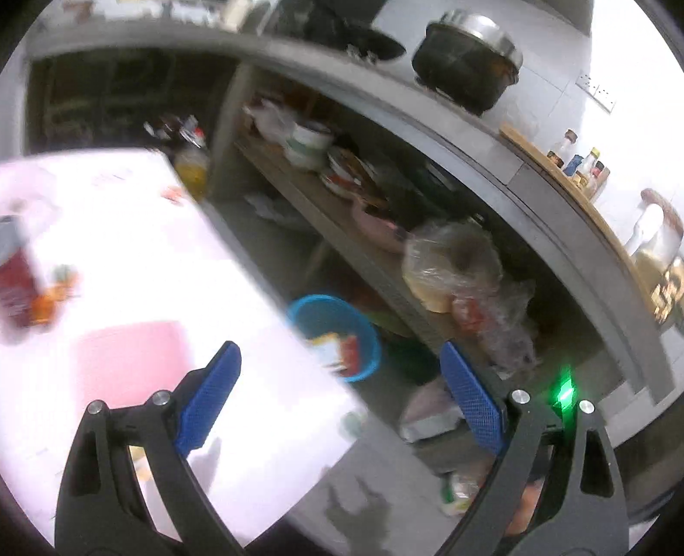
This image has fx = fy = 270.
Q1. Could you check if the spot at (386, 448) is closer to the camera than 160 cm?
A1. yes

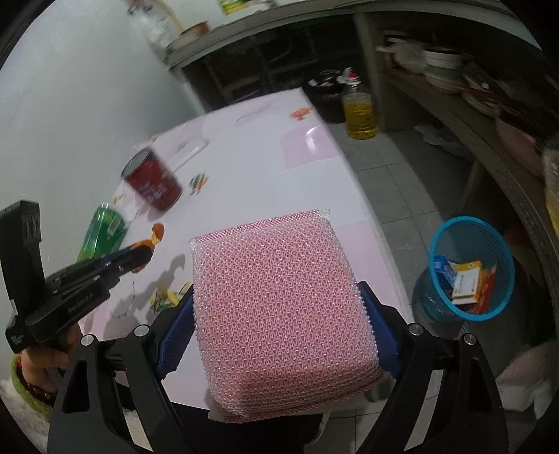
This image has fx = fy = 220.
Q2. Could you check if the spot at (329, 140) is closer to the camera than 50 cm?
A2. yes

